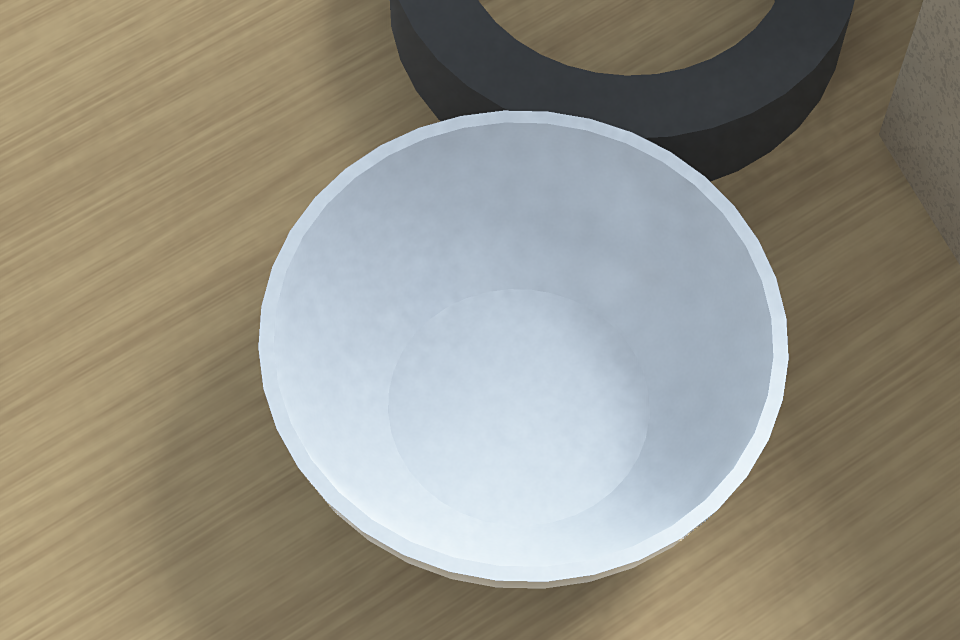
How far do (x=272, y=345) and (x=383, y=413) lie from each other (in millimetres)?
39

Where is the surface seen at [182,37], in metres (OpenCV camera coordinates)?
(-0.070, -0.067, 0.499)

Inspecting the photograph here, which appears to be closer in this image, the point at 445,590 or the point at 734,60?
the point at 445,590

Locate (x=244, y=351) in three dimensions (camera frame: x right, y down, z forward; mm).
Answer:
(-51, 7, 461)

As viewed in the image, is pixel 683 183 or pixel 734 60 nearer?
pixel 683 183

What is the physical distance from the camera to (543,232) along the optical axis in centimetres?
46.1

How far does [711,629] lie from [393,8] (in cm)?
16.2

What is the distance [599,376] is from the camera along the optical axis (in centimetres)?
45.4

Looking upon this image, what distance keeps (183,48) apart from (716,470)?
0.551 feet

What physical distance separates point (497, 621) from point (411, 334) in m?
0.067

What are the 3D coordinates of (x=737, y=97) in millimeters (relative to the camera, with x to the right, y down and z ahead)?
(57, -49, 464)

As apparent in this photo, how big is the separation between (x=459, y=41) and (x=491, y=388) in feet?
0.260

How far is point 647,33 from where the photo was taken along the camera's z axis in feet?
1.645

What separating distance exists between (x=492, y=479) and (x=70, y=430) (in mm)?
91

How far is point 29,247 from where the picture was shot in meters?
0.472

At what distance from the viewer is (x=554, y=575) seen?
1.305ft

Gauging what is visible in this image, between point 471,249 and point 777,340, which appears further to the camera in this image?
point 471,249

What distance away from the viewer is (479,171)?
0.454 metres

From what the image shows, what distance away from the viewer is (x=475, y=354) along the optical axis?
457 mm

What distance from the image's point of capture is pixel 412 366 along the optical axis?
0.455m

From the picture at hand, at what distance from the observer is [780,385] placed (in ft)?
1.368
